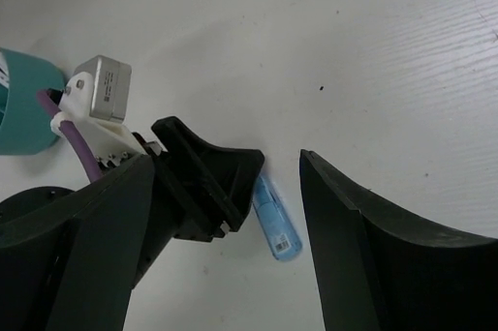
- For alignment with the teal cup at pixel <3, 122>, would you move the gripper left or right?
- left
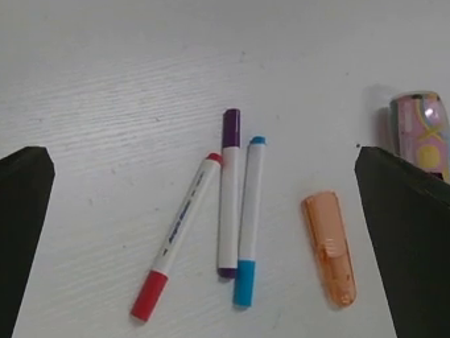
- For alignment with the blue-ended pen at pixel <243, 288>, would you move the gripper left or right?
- right
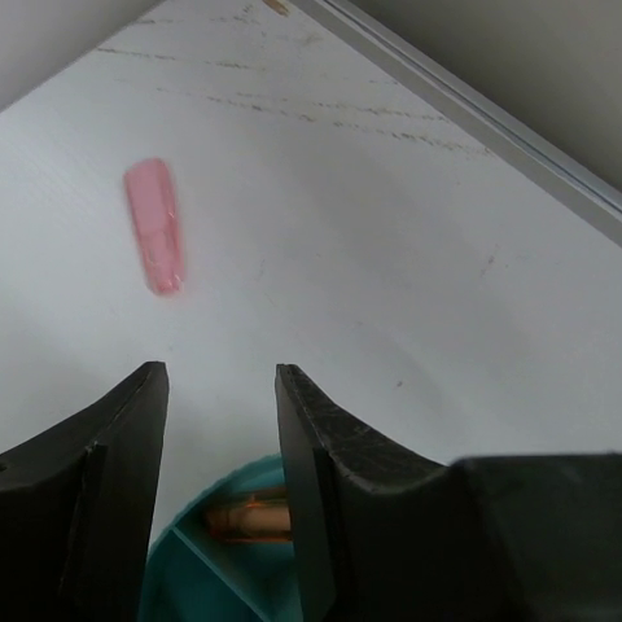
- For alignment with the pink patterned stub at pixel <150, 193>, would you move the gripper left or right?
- left
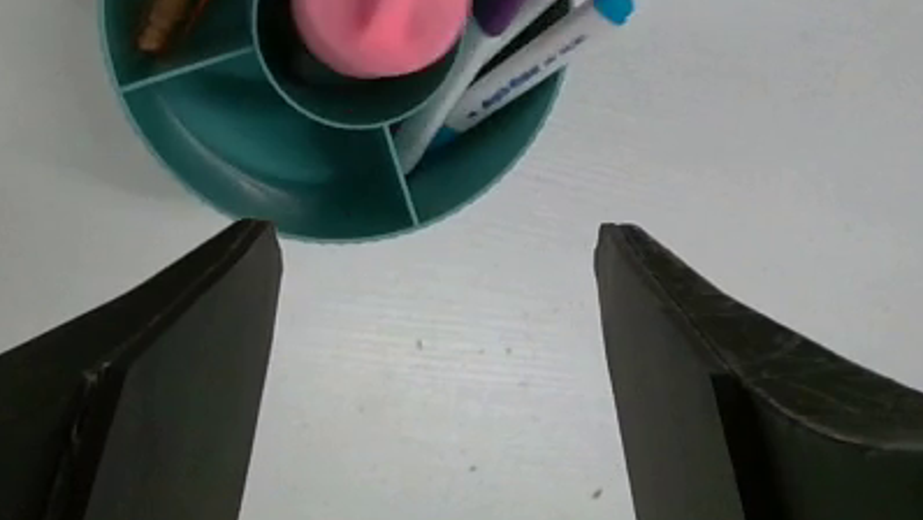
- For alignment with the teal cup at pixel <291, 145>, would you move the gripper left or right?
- left
